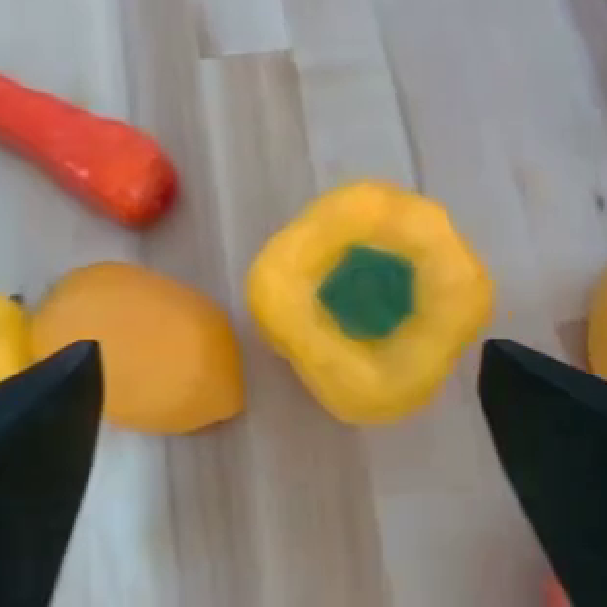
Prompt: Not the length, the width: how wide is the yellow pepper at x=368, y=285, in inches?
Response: Roughly 2.6 in.

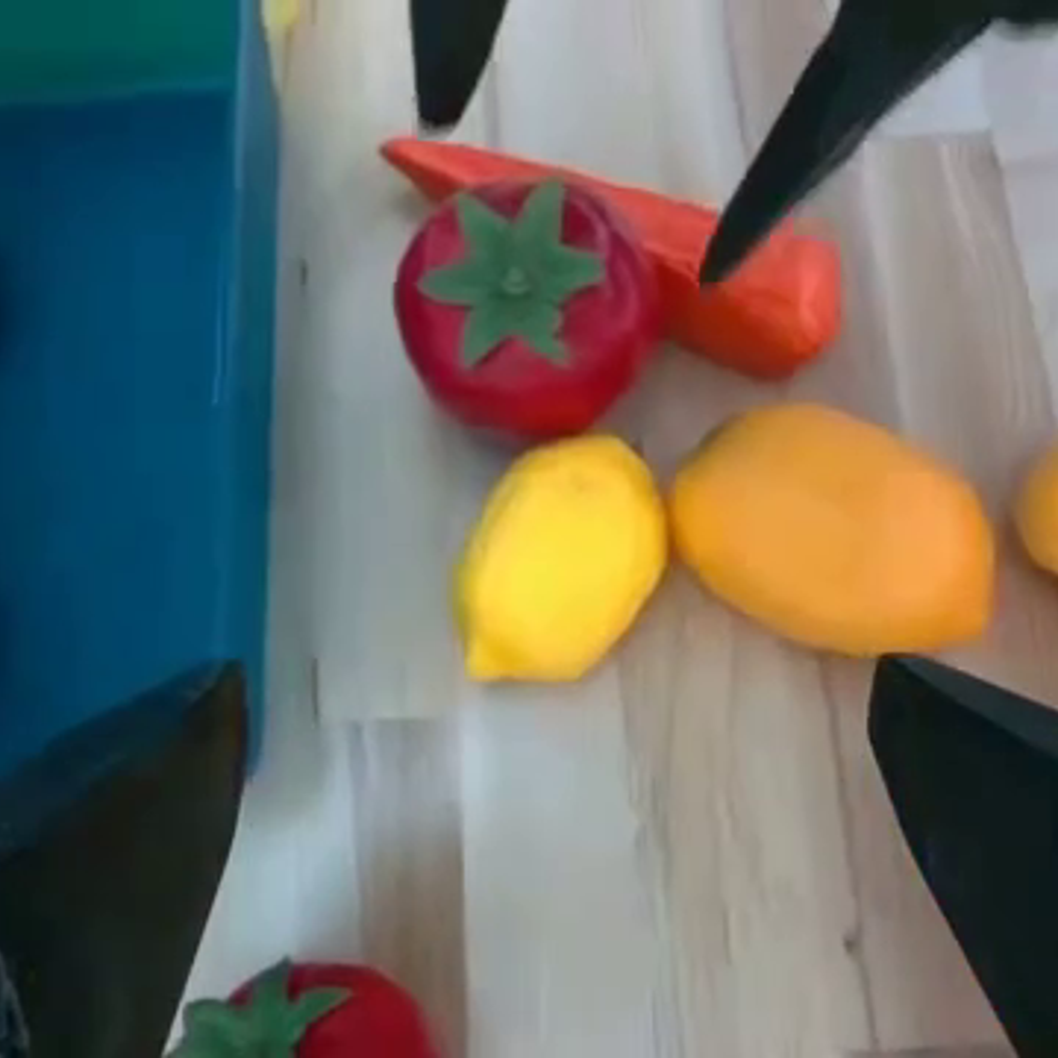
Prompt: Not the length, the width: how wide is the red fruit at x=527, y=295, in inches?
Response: Roughly 2.5 in.

